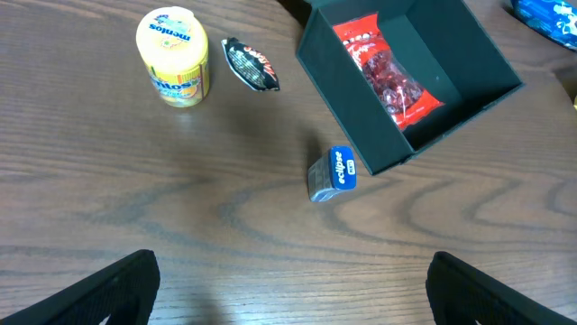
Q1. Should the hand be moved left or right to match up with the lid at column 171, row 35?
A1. left

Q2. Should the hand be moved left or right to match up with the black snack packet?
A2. left

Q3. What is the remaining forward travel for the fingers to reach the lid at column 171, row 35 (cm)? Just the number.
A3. 18.6

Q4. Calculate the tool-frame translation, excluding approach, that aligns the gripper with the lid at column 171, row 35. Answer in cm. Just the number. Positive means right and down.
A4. -9.6, -6.1

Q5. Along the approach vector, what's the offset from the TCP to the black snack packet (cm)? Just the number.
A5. 27.6

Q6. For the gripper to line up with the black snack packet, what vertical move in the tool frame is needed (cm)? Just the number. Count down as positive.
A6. -2.7

